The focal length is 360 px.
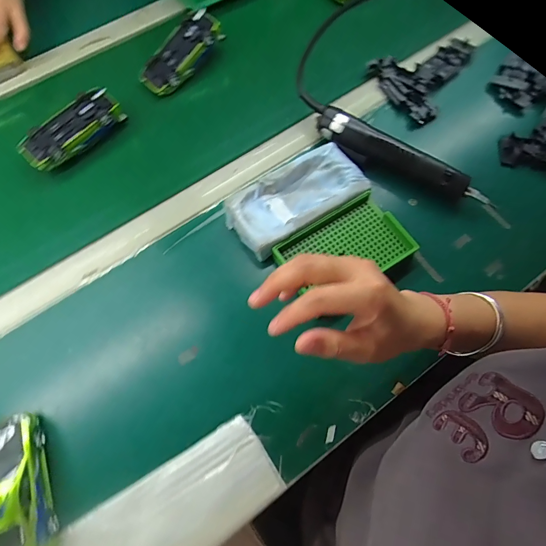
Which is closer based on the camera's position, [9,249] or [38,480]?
[38,480]

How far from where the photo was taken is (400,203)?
0.441 meters

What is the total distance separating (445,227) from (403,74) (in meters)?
0.238

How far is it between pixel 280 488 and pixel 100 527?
0.536ft

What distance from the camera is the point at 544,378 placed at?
242mm

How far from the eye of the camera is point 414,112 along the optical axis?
0.473 metres

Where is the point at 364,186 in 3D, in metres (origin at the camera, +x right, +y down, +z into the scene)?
(0.107, -0.102, 0.419)

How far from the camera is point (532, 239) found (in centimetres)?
42.1

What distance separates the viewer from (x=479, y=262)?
41.1cm

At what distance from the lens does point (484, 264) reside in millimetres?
410

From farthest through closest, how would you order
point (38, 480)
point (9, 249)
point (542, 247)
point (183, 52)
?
point (9, 249)
point (183, 52)
point (542, 247)
point (38, 480)

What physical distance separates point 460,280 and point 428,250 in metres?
0.048

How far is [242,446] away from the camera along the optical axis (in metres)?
0.348

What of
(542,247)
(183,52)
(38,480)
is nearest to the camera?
(38,480)

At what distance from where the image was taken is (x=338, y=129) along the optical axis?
0.444 meters

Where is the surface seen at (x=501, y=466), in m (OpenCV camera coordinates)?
(0.138, 0.117, 0.215)

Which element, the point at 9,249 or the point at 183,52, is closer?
the point at 183,52

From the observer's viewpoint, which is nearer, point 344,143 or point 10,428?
point 10,428

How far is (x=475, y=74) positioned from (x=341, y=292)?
52.3 cm

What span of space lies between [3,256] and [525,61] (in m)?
1.021

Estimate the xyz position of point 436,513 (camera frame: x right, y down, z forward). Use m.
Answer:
(0.091, 0.134, 0.199)

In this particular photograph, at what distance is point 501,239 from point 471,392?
0.242 meters

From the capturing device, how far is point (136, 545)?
31.3 centimetres
